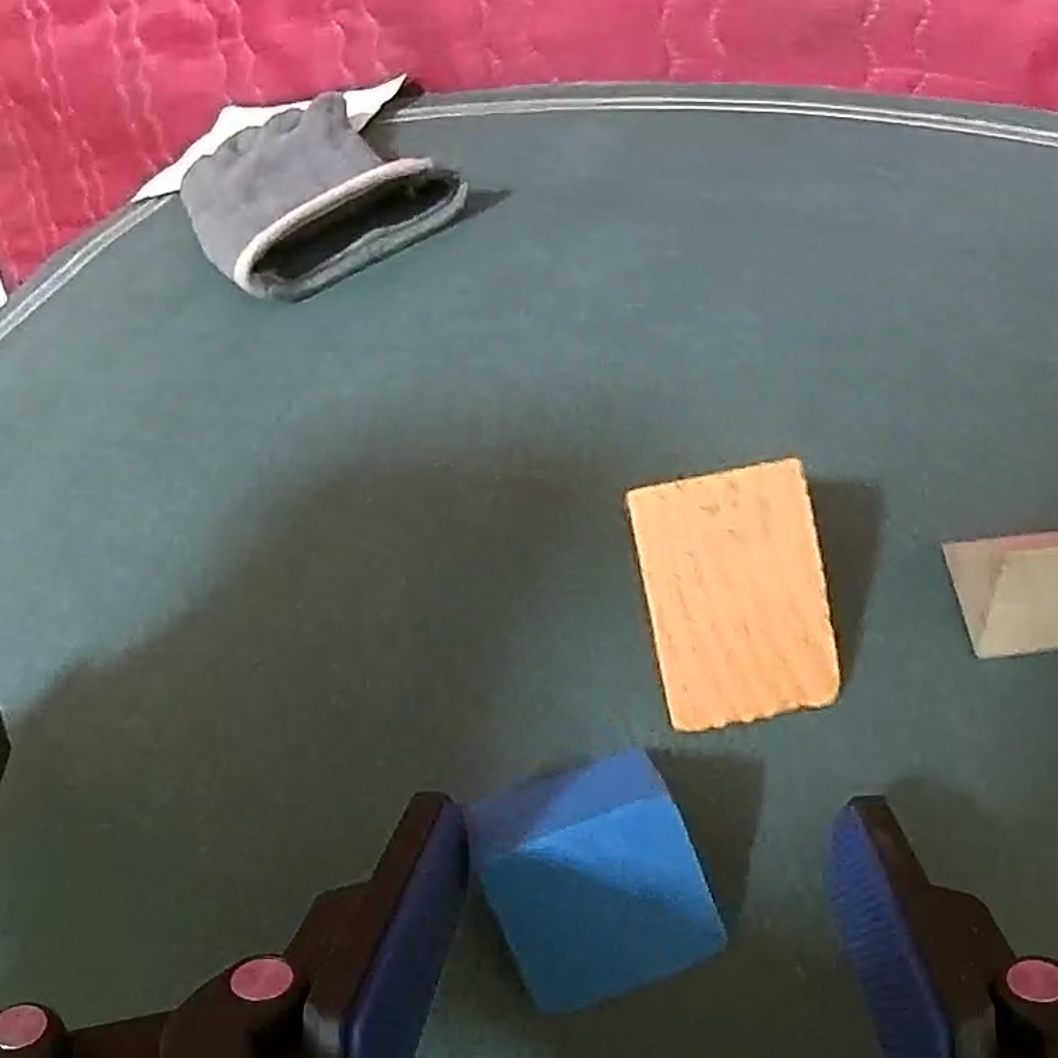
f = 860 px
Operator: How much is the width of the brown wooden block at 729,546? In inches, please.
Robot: approximately 1.1 in
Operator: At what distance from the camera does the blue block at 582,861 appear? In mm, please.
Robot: approximately 112 mm
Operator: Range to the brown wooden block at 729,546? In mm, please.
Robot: approximately 139 mm
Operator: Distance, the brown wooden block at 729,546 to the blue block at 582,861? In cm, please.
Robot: approximately 5.6 cm
